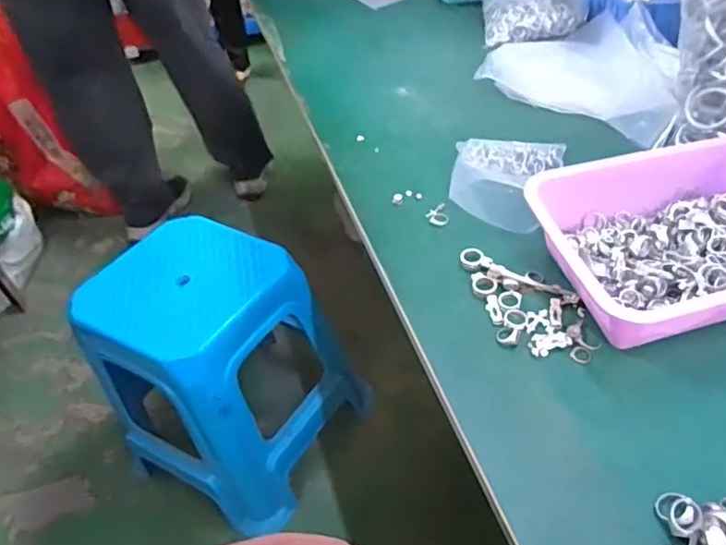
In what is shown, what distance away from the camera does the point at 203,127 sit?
1790 millimetres

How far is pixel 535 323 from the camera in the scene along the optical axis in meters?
0.53

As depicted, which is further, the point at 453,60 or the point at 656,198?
the point at 453,60

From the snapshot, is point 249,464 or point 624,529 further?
point 249,464

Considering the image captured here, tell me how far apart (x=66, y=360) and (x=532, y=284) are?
1466 mm

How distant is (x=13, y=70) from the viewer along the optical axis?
5.714ft

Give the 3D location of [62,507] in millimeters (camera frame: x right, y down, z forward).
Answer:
(-607, 495, 1297)

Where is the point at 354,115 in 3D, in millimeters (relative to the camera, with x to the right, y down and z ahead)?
(-4, -228, 860)

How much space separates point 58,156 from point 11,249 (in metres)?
0.35

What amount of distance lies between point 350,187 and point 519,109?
303 millimetres

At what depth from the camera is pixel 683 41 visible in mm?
679

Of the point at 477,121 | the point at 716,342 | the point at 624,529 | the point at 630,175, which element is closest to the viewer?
the point at 624,529

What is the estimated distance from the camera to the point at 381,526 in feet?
4.08

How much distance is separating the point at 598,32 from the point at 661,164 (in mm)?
451

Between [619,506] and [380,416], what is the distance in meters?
0.99

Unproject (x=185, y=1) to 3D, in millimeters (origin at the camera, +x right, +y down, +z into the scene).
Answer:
(-413, -661, 1541)

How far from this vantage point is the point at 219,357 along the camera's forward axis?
37.42 inches

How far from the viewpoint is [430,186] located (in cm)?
71.9

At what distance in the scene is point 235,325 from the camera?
3.185ft

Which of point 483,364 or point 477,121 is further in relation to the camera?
point 477,121

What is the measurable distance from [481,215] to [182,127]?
5.854 ft

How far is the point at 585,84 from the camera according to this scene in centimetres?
84.7

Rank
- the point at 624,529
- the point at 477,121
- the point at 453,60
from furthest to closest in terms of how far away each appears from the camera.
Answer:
the point at 453,60, the point at 477,121, the point at 624,529
